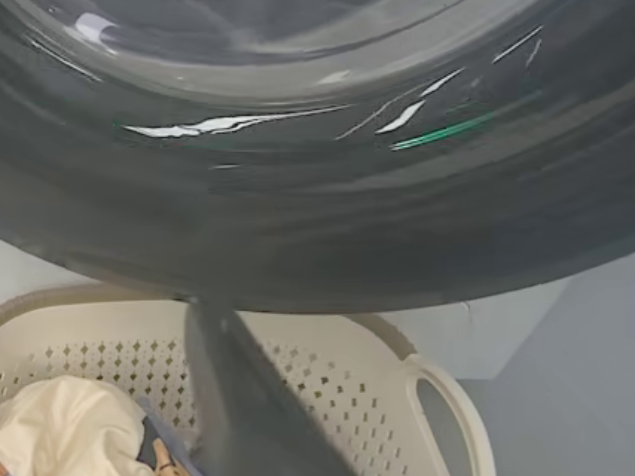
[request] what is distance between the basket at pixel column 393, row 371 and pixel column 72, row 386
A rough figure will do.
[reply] 19 centimeters.
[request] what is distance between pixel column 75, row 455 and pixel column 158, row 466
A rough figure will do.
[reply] 5 centimeters.
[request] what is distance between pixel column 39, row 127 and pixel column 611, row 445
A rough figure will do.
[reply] 51 centimeters.
